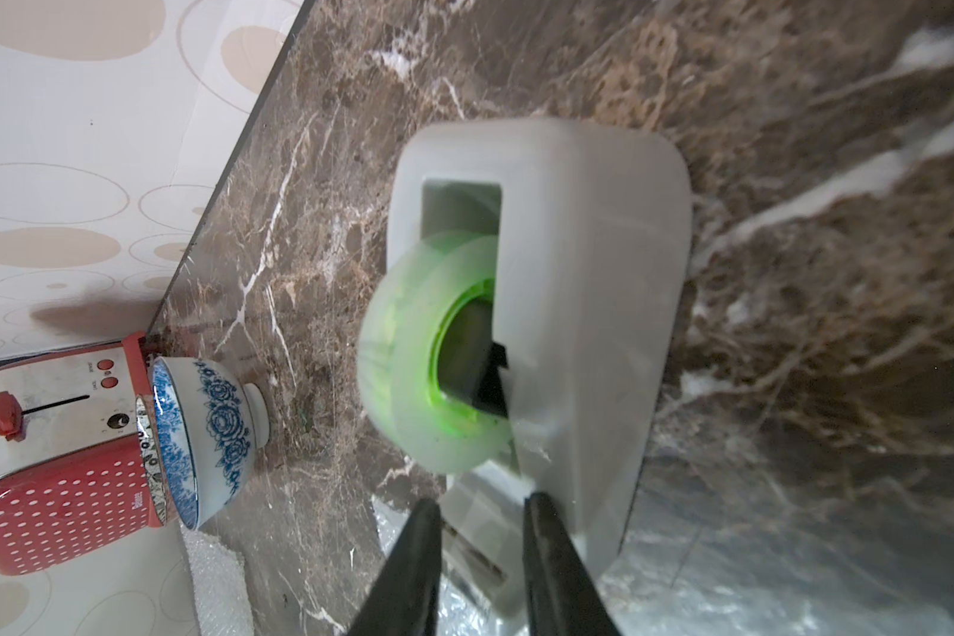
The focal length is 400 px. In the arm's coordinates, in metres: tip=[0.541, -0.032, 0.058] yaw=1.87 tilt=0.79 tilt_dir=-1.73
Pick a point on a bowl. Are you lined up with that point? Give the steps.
Bowl: at (211, 414)
Where the gripper would land if lowered straight down: (512, 495)
Error right in the image ≈ -0.241 m
Error up in the image ≈ -0.052 m (measured parallel to the ground, though from here the point appears above the landing spot)
Image right, in the arm's axes = (cos(yaw), sin(yaw)) = (cos(1.87), sin(1.87)) = (-0.295, 0.956)
Image up, in the arm's axes = (-sin(yaw), cos(yaw)) = (-0.956, -0.295)
Move = error right · image right + error up · image up = -0.241 · (-0.295, 0.956) + (-0.052) · (-0.956, -0.295) = (0.121, -0.215) m
Goal = tip + move = (0.541, -0.032) + (0.121, -0.215) = (0.662, -0.247) m
Length of the move = √(0.121² + (-0.215)²) = 0.247 m
Lined up (within 0.02 m)? 0.247 ≥ 0.02, so no
